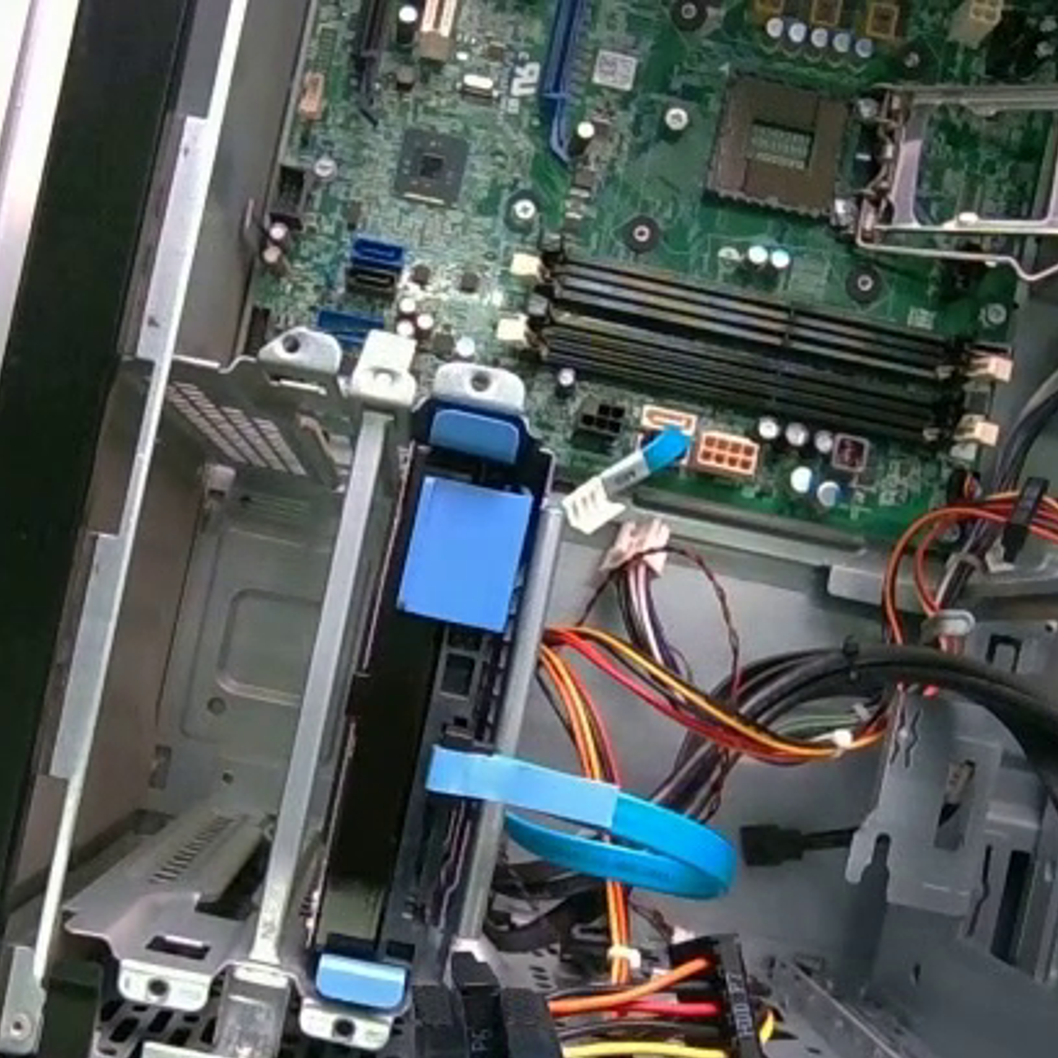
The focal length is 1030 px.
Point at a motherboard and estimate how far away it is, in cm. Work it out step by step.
Position in the image: (595, 195)
Endpoints: (282, 162), (1020, 278)
Size in the image = √((1020 - 282)² + (278 - 162)²) = 747 px
True size ≈ 24.2 cm
Depth = focal length · true size / size in the image = 1030 · 24.2 / 747 = 33.4 cm
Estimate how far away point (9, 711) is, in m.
0.177
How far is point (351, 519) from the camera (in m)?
0.197
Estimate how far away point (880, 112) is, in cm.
32.8
